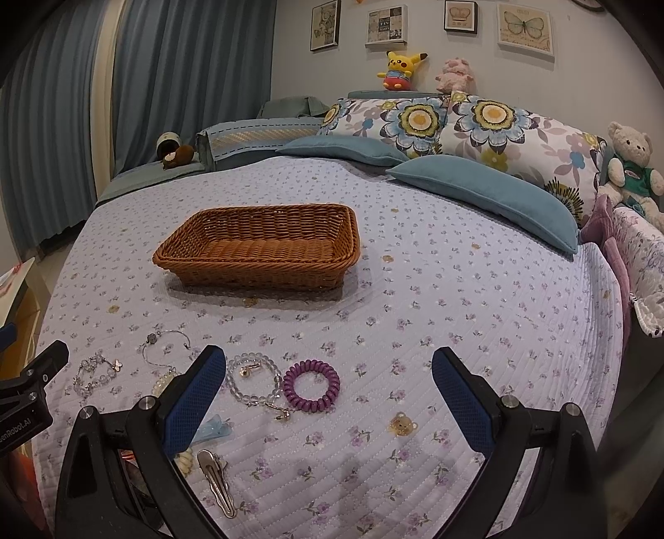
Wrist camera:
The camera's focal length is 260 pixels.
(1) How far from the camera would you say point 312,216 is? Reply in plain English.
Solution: The range from the camera to point 312,216 is 43.3 cm.
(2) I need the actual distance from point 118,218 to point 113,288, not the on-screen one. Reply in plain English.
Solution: Taking depth into account, point 118,218 and point 113,288 are 43.2 cm apart.
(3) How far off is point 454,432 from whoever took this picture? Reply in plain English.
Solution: The distance from the camera to point 454,432 is 16.7 cm.
